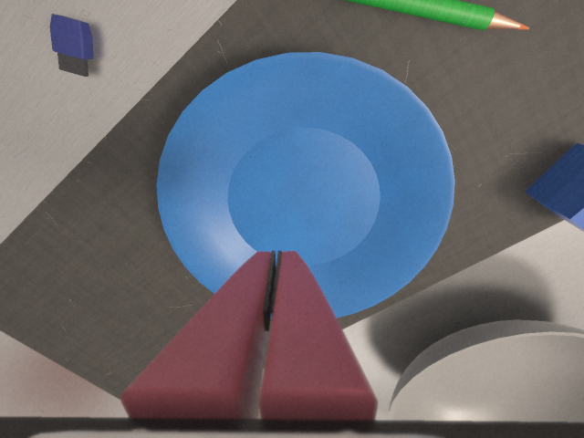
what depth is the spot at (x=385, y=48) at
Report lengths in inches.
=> It's about 6.4 in away.
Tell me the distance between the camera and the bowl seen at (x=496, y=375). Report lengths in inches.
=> 11.4 in or so.
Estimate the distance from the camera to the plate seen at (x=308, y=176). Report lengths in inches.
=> Roughly 7.6 in from the viewpoint.
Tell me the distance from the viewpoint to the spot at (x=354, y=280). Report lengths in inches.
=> The camera is 8.8 in from the spot at (x=354, y=280).
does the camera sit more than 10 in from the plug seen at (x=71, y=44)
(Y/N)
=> N
